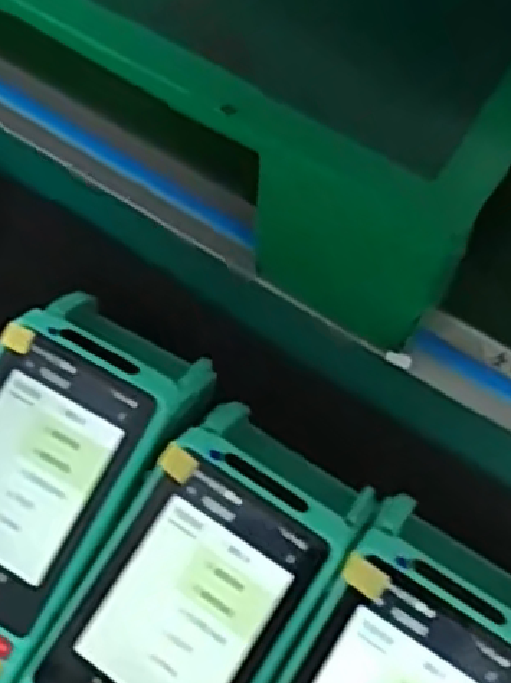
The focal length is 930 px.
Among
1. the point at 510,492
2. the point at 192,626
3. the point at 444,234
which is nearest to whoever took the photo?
the point at 192,626

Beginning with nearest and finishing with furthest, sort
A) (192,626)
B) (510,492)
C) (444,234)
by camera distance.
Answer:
(192,626)
(444,234)
(510,492)

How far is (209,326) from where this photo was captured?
0.47 meters

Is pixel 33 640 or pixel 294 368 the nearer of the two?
pixel 33 640

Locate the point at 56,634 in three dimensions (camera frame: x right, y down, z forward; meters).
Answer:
(-0.073, 0.107, 0.350)

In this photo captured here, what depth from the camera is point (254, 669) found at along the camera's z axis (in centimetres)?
33.9

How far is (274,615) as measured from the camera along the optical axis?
34.2cm

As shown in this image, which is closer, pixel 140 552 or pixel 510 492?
pixel 140 552

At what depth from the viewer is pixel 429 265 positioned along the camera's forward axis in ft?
1.32

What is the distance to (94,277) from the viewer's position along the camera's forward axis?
1.553 ft

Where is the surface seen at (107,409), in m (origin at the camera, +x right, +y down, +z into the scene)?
(-0.059, 0.027, 0.369)

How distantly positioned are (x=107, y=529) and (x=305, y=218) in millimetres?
153

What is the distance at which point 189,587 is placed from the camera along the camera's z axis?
34.7cm

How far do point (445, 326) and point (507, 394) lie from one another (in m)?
0.04

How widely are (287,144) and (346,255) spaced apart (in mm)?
57

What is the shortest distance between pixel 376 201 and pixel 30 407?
163 millimetres

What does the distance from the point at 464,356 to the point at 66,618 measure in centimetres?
22.6

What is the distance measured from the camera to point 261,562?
1.138 ft

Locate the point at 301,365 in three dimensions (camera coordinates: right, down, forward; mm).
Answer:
(23, 11, 468)

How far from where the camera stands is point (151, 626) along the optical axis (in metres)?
0.35

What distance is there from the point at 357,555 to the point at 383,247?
0.13 metres

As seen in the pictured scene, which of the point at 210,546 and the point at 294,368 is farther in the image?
the point at 294,368

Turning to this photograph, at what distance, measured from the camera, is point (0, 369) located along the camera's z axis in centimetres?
37.8
